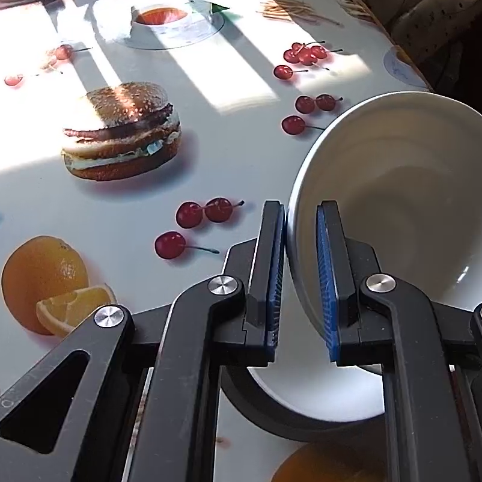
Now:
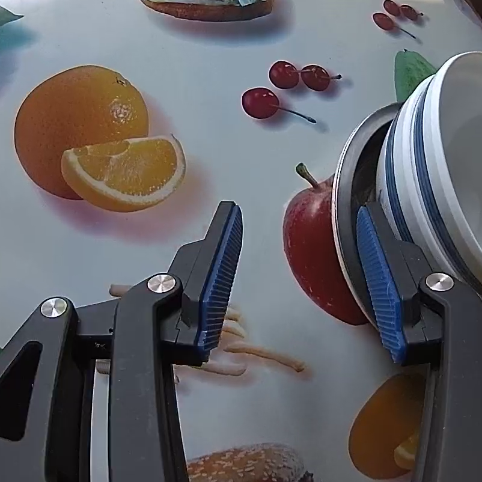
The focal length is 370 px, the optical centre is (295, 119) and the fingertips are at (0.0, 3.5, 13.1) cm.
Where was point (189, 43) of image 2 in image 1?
[109, 203]
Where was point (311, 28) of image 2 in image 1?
[216, 159]
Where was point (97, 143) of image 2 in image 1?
[56, 295]
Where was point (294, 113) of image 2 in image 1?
[199, 248]
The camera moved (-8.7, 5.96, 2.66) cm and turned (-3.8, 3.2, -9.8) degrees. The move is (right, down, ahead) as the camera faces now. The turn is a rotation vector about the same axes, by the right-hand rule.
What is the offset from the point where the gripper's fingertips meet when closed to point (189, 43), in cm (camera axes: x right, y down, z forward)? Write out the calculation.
In image 1: (109, 203)
Lens distortion: too large to triangulate
Depth ~ 18.9 cm
Right of the camera ~ -5.7 cm
Down from the camera ~ -4.0 cm
Offset = (right, down, depth) - fingertips = (-5.7, -4.0, 18.9) - (0.0, 3.5, 13.1) = (-5.7, -7.5, 5.8) cm
Is that point where the fingertips would close? no
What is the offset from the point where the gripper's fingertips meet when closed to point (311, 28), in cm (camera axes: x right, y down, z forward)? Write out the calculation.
In image 1: (216, 159)
Lens distortion: small
Corrected for the turn = (216, 159) rotated by (3.8, -3.2, 9.8) degrees = (191, 119)
Shift in x = 191 - 311 = -120 px
Pixels from centre = 191 - 295 = -104 px
Depth = (focal length * move right - pixels from centre * move ahead) / shift = (370 * (-8.7) - (-104) * 2.66) / (-120) = (-3219 - (-276.64)) / (-120) = -2942.36 / (-120) = 24.5 cm
Right of the camera = (x - centre x) * depth / focal length = (311 - 295) * 24.5 / 370 = 1.1 cm
Down from the camera = (y - centre y) * depth / focal length = (28 - 119) * 24.5 / 370 = -6.0 cm
Offset = (right, down, depth) - fingertips = (1.1, -6.0, 24.5) - (0.0, 3.5, 13.1) = (1.1, -9.5, 11.4) cm
Is that point where the fingertips would close? no
